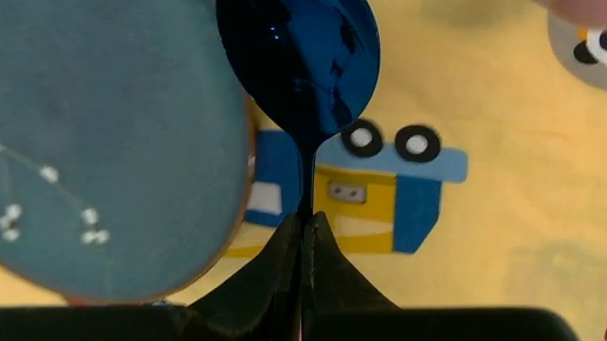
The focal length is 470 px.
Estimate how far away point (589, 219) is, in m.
0.179
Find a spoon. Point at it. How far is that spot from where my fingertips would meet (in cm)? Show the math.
Where the fingertips would meet: at (307, 220), depth: about 14.9 cm
Spoon: at (297, 39), depth: about 11.9 cm
Ahead = object depth - fingertip depth = 11.9 - 14.9 = -3.0 cm
Right of the fingertips: about -0.2 cm
Down from the fingertips: about -5.0 cm
Straight-line distance = sqrt(ahead^2 + right^2 + down^2) = sqrt((-3.0)^2 + (-0.2)^2 + (-5.0)^2) = 5.8 cm
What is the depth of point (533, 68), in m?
0.162
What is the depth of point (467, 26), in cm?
16.2
